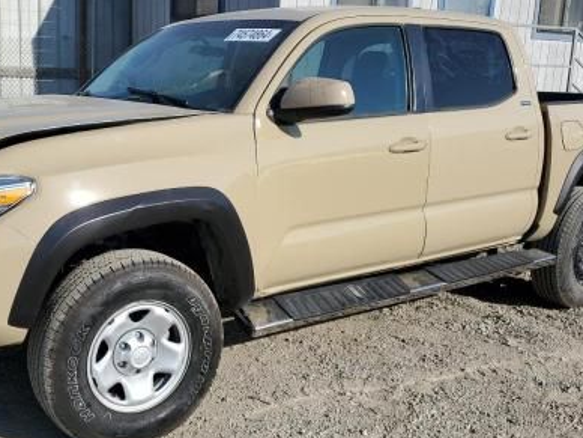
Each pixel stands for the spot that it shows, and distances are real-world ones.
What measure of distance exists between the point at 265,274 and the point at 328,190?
51 centimetres

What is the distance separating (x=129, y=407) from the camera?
329 centimetres

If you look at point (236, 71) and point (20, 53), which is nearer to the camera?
point (236, 71)

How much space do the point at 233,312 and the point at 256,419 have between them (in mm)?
494

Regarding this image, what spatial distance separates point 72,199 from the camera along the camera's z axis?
300 cm

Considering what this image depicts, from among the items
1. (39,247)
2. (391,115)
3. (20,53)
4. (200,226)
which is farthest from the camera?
(20,53)

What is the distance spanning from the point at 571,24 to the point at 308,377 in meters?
11.6

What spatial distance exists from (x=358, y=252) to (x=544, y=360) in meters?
1.34

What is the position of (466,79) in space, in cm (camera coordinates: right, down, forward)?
(100, -80, 468)

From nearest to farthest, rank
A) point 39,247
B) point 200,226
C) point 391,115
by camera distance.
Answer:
point 39,247
point 200,226
point 391,115

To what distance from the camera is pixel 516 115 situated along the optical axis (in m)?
4.79

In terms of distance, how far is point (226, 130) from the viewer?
11.5ft

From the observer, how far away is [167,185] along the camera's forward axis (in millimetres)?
3260

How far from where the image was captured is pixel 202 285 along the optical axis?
11.1 feet

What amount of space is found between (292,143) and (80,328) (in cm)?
129

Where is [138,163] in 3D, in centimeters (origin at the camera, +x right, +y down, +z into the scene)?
(-62, -23, 321)

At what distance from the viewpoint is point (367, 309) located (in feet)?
13.3

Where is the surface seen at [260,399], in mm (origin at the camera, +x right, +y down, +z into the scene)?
(-150, 866, 3848)

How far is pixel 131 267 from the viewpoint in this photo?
10.4 feet

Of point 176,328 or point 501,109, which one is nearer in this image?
point 176,328

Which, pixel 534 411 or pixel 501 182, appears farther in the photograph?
pixel 501 182

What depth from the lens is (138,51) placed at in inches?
181

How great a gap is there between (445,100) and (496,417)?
1720 mm
